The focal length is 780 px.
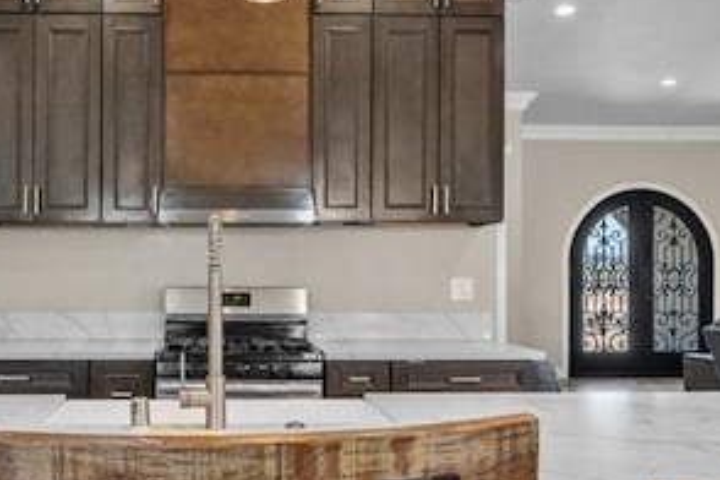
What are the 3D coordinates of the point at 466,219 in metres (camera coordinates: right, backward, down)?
(0.49, -3.92, -0.10)

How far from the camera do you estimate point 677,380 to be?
9.04 metres

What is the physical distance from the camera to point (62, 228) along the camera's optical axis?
3.86 m

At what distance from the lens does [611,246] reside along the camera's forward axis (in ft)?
29.8

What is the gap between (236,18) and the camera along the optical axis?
12.1ft

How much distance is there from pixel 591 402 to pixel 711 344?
4067mm

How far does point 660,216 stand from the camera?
9.14m

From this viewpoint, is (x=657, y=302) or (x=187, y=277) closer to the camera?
(x=187, y=277)

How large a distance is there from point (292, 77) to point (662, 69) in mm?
3945

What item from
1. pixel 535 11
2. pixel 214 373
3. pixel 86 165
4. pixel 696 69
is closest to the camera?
pixel 214 373

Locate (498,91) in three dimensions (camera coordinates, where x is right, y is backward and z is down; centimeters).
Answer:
(64, -393, -71)

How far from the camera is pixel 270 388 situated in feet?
11.2

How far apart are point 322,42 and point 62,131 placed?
1.31m

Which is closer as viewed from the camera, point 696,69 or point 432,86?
point 432,86

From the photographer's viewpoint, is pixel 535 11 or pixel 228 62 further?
pixel 535 11

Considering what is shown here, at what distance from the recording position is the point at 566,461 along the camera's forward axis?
1.47 m

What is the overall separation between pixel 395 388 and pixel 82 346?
155 cm

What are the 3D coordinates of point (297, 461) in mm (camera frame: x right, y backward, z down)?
(-58, -692, 200)

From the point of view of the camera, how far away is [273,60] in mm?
3710

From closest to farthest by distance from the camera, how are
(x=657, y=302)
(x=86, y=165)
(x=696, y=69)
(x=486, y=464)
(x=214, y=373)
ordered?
(x=486, y=464)
(x=214, y=373)
(x=86, y=165)
(x=696, y=69)
(x=657, y=302)

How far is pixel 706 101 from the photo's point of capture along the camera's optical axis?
7855 mm

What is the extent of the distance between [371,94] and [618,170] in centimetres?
587

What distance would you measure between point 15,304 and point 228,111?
1.49m
